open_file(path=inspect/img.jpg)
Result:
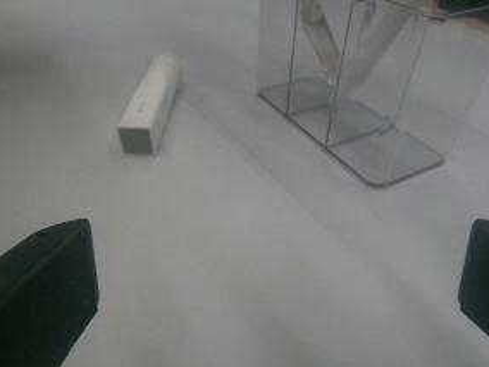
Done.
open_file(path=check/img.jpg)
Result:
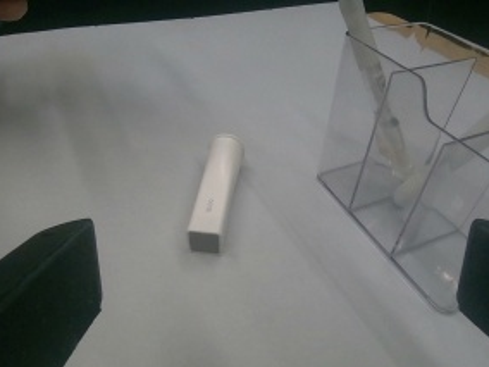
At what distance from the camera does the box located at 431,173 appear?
6.8 inches.
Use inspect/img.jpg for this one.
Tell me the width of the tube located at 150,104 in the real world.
0.9 inches.
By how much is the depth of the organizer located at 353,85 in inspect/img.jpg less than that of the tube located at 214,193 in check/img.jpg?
1.6 inches.
